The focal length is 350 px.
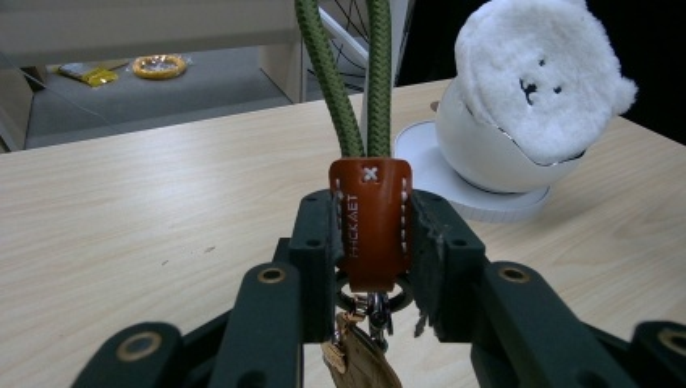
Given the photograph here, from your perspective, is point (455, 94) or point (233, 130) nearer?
point (455, 94)

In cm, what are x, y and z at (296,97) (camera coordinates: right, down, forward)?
(-23.3, -48.6, 176.8)

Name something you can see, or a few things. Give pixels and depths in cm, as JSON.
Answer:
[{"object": "tag", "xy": [361, 340], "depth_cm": 9.5}]

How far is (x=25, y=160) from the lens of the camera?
1.098ft

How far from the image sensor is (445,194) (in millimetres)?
328

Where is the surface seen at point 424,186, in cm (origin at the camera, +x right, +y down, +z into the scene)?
(7.8, -0.7, 33.5)

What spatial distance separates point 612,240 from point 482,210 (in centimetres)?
12.6

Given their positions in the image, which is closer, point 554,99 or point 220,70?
point 554,99

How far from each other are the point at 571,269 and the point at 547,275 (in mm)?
26

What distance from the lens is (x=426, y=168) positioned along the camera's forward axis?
358 mm

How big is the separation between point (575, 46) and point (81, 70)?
222.5 cm

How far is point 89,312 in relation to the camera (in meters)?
0.226

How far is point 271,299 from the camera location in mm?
63

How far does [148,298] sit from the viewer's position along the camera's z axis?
238mm

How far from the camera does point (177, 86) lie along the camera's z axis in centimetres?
183.4

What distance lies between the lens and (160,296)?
0.240m

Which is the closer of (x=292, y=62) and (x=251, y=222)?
(x=251, y=222)

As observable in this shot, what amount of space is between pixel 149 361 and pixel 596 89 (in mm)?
354
